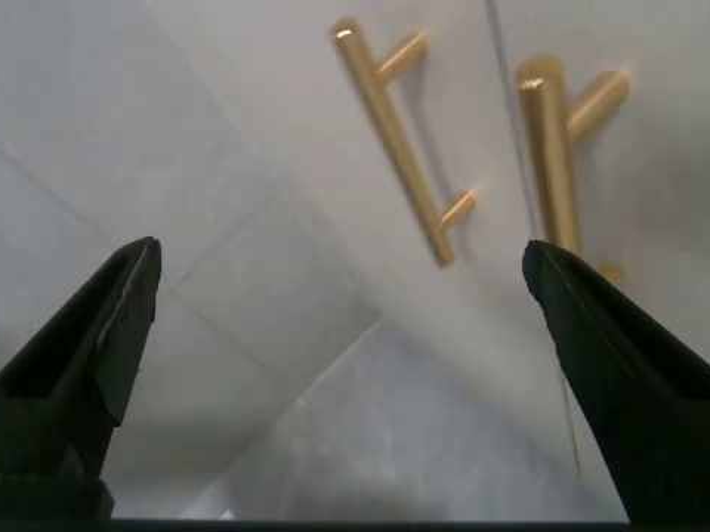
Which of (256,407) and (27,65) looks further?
(256,407)

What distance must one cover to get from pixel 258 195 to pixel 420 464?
1.520 feet

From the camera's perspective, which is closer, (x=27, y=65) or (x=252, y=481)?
(x=27, y=65)

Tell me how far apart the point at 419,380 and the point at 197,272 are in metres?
0.402

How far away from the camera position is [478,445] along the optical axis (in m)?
0.729

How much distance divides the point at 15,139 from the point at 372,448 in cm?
64.6

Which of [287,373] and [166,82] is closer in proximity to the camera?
[166,82]

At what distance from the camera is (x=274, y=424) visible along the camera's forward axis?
87.9 centimetres

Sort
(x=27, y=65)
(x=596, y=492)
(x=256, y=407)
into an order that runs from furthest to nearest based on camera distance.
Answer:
(x=256, y=407), (x=596, y=492), (x=27, y=65)

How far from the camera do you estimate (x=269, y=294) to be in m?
0.765

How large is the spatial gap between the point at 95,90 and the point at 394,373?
2.017 ft

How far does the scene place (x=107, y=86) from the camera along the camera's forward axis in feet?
1.640

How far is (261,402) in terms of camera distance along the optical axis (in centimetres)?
87.4

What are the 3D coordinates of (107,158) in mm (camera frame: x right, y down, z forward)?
(-284, -123, 534)

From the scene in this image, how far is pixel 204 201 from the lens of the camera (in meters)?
0.627

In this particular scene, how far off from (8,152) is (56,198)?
6.8 cm

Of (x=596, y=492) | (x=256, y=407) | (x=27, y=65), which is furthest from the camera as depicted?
(x=256, y=407)

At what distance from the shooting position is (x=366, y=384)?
2.800 feet

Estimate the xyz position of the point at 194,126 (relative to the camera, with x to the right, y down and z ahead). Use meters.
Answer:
(-0.194, -0.169, 0.573)

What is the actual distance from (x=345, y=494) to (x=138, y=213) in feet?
1.703

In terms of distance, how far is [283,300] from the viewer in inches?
31.02

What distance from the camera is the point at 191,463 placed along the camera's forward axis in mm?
849

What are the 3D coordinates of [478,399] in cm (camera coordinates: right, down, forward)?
(18.7, 20.6, 77.1)
